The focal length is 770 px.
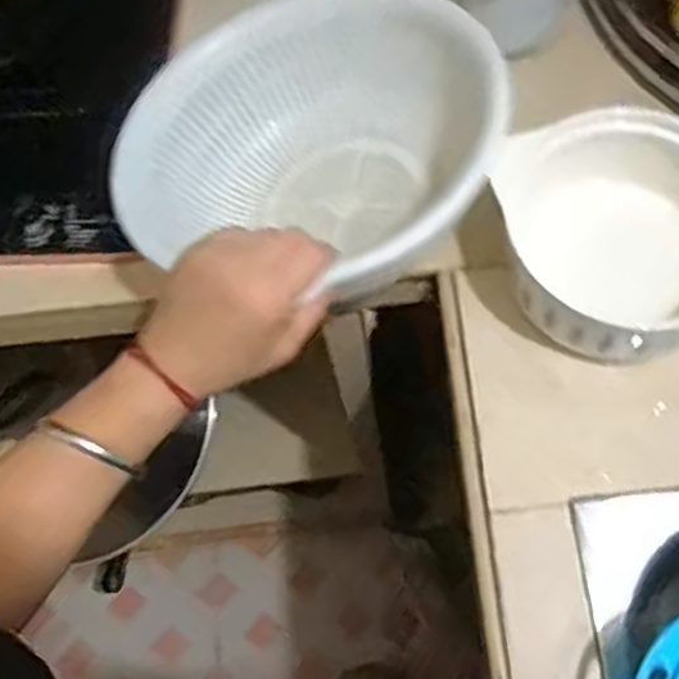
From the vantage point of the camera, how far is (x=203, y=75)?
604 millimetres

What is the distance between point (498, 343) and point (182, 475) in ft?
2.091

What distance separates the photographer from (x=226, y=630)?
1.370 meters

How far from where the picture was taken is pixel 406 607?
4.244 feet

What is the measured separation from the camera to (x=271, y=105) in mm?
628

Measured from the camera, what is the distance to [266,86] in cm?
62.2

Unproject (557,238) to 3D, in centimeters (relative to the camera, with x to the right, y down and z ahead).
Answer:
(14.7, -6.8, 50.3)

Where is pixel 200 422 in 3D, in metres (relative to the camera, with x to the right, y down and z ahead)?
(-0.188, 0.117, 1.116)

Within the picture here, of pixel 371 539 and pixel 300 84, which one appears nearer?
pixel 300 84

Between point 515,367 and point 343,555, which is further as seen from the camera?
point 343,555

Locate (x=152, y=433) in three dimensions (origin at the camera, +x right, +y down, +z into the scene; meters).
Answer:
(-0.104, 0.053, 0.456)

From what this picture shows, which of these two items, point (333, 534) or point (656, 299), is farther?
point (333, 534)

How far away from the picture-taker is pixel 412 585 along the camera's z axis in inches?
51.36

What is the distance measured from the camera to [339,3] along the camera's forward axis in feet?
1.948

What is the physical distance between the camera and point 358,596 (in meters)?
1.333

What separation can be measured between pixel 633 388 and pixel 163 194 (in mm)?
388

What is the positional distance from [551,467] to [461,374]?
0.128 m

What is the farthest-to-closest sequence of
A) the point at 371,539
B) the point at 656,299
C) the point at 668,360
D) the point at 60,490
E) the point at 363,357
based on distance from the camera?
the point at 371,539, the point at 363,357, the point at 668,360, the point at 656,299, the point at 60,490

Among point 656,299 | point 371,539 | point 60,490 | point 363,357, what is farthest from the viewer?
point 371,539

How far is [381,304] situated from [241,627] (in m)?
0.922

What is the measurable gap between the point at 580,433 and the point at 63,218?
1.439 feet

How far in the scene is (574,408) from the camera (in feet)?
1.972

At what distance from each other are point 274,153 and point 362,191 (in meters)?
0.083
